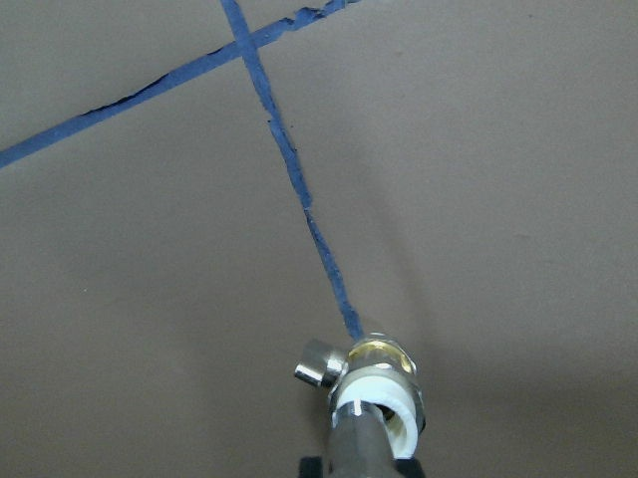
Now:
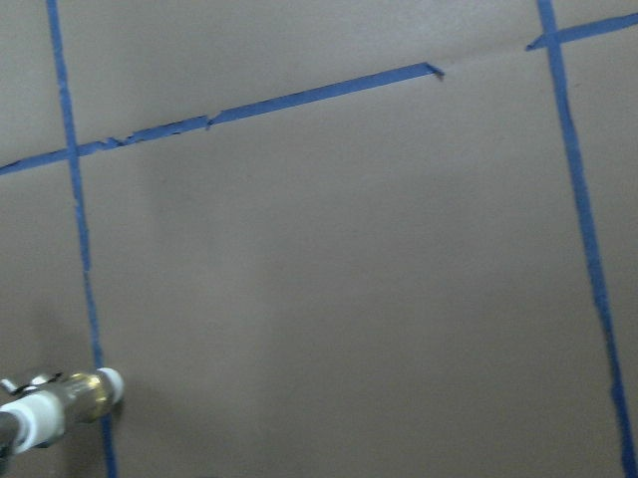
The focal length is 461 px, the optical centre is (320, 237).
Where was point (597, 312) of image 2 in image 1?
out of view
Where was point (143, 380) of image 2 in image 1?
[428, 339]
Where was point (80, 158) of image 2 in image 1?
[259, 50]
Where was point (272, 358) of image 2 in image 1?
[622, 263]
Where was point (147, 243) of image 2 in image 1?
[392, 147]
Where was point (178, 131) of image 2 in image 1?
out of view
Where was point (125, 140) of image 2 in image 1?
[323, 10]
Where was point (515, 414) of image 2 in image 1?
out of view
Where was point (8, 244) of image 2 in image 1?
[177, 197]
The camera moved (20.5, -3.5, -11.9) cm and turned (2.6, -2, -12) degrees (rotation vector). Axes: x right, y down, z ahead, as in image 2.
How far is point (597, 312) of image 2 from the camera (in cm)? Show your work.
In image 1: out of view, so can't triangulate
Estimated depth ≈ 32.5 cm
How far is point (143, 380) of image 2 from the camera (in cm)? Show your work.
In image 1: (428, 339)
Lens distortion: small
Without the rotation = (428, 339) rotated by (-2.6, 2, 12) degrees = (420, 384)
Disparity in x = 420 − 143 = 277 px
Pixels from centre = 420 − 320 = 100 px
Depth = (focal length × move right − pixels from centre × move ahead) ÷ disparity = (461 × 20.5 − 100 × (-11.9)) ÷ 277 = (9450.5 − (-1190)) ÷ 277 = 10640.5 ÷ 277 = 38.4 cm
